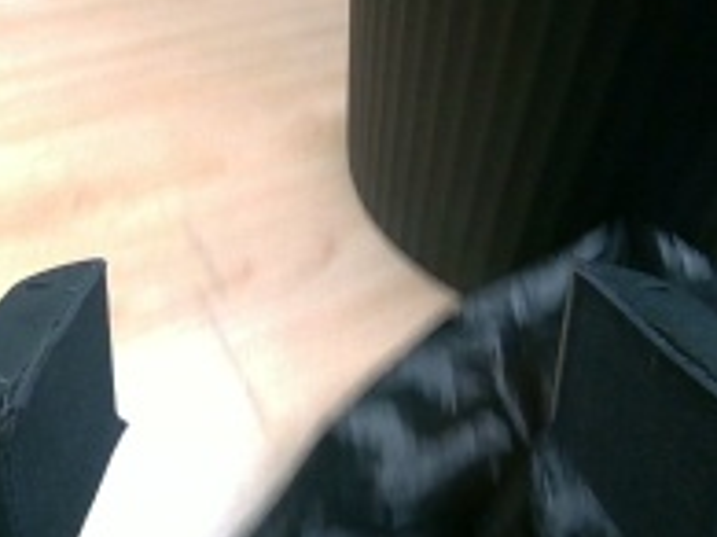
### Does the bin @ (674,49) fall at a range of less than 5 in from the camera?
no

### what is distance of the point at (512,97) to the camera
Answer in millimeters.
216 mm

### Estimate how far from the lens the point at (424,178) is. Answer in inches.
10 in

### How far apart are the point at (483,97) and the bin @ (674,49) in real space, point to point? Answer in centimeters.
5 cm

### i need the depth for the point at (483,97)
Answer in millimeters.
222 mm

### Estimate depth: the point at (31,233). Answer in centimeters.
29 cm

